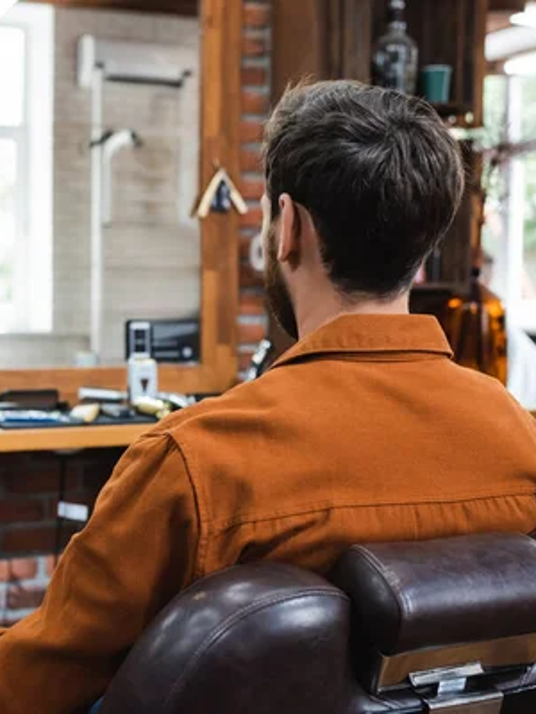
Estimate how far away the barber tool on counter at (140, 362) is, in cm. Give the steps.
Edges: (141, 320), (143, 399)
True size ≈ 20.9 cm
Size in the image = √((143 - 141)² + (399 - 320)²) = 79 px
Focal length ≈ 1030 px
Distance from the camera = focal length × true size / size in the image = 1030 × 20.9 / 79 = 272.5 cm
